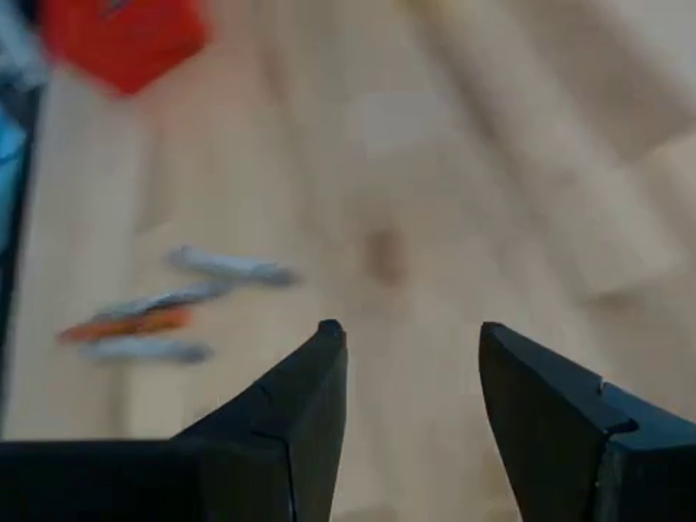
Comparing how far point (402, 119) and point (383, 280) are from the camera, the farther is point (402, 119).
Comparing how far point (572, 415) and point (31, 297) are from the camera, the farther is point (31, 297).
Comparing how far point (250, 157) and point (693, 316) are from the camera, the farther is point (250, 157).
